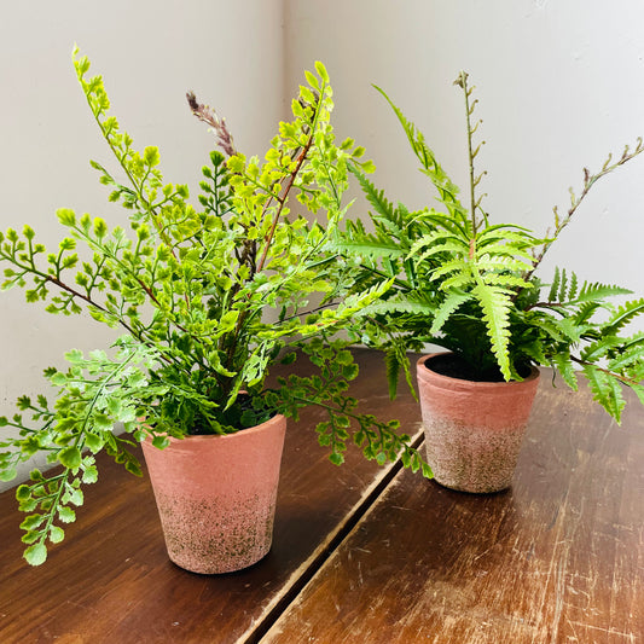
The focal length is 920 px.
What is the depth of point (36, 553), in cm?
49.6
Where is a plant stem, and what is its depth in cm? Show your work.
Pixel: (470, 155)
Edge pixels: (464, 71), (475, 237)
Apparent span = √((475 - 464)² + (237 - 71)²) = 166 px
Physical span ≈ 12.3 cm
Distance = focal length · physical span / apparent span = 920 · 12.3 / 166 = 68.2 cm
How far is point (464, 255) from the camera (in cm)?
66.7
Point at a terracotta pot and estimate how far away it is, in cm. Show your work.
Pixel: (218, 495)
Edge pixels: (190, 569), (244, 429)
Apparent span = √((244 - 190)² + (569 - 429)²) = 150 px
Physical span ≈ 9.6 cm
Distance = focal length · physical span / apparent span = 920 · 9.6 / 150 = 58.9 cm
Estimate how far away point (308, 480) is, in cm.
72.9
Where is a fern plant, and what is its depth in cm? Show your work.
Pixel: (192, 306)
Edge pixels: (22, 509), (344, 143)
Apparent span = √((344 - 22)² + (509 - 143)²) = 487 px
Physical span ≈ 30.4 cm
Distance = focal length · physical span / apparent span = 920 · 30.4 / 487 = 57.4 cm
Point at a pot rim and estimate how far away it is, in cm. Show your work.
Pixel: (224, 436)
Edge pixels: (141, 441), (285, 421)
Apparent span = √((285 - 141)² + (441 - 421)²) = 145 px
Physical span ≈ 9.5 cm
Distance = focal length · physical span / apparent span = 920 · 9.5 / 145 = 60.3 cm
